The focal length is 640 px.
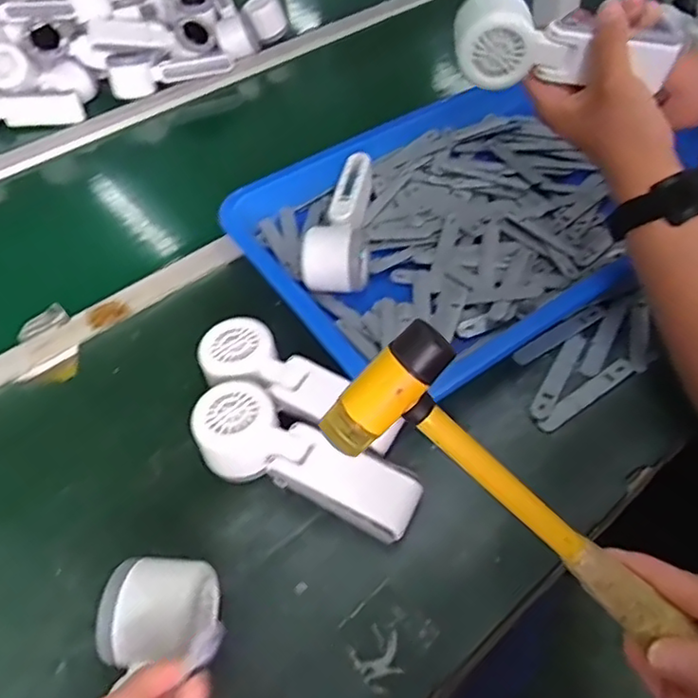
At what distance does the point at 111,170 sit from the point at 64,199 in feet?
0.317

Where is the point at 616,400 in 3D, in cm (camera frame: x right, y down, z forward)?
(20.8, 4.0, 48.9)

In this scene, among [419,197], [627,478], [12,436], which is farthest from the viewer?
[419,197]

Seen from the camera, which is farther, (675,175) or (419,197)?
(419,197)

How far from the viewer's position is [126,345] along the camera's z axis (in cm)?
57.8

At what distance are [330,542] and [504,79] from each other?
361 millimetres

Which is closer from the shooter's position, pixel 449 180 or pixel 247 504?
pixel 247 504

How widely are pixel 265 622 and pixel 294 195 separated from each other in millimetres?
424

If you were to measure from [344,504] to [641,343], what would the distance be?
294 mm

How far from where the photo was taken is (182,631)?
37.5 centimetres

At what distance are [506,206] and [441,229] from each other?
0.258 feet

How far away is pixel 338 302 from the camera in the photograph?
585 millimetres

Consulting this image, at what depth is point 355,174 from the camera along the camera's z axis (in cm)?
62.9

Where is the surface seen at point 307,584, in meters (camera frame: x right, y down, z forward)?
(-0.027, 0.155, 0.428)

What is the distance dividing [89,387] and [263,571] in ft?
0.761

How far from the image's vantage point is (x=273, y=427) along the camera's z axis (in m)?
0.458

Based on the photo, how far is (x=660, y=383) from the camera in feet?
1.641

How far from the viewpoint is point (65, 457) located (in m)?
0.506

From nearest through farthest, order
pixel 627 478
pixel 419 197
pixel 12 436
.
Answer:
pixel 627 478 < pixel 12 436 < pixel 419 197

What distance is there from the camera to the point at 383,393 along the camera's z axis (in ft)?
0.857

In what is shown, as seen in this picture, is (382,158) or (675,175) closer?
(675,175)

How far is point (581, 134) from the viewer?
47.6 centimetres

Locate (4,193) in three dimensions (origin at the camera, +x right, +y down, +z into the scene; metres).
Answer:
(-0.514, -0.232, 0.957)
